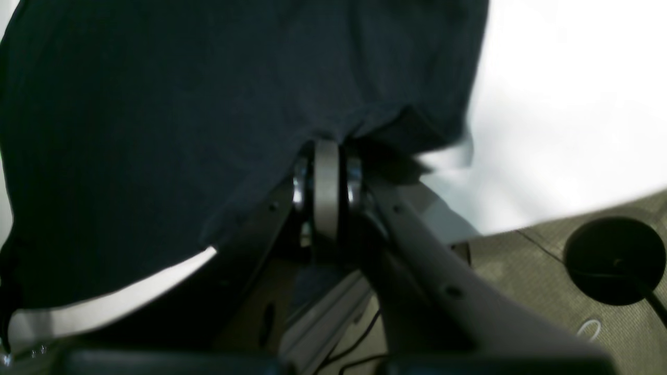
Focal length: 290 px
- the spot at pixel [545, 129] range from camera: 14.0 cm.
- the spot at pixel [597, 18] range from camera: 12.8 cm.
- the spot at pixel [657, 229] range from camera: 64.2 cm.
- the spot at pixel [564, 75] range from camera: 13.6 cm.
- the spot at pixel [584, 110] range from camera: 13.3 cm.
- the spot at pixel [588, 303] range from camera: 72.3 cm.
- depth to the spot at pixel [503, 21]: 14.2 cm.
